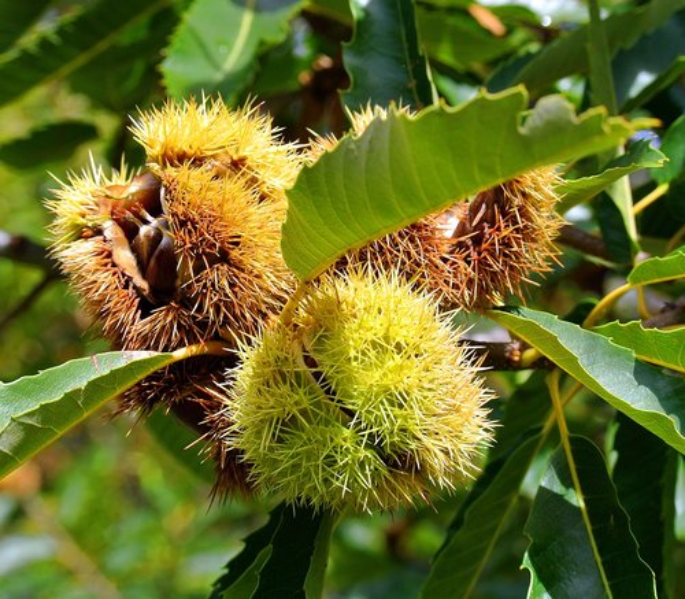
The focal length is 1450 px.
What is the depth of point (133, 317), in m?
0.41
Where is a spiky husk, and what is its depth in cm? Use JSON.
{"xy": [358, 398], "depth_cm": 38.6}
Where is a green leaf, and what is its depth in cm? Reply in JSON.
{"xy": [430, 167], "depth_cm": 35.6}
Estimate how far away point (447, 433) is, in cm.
39.7
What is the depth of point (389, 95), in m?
0.51
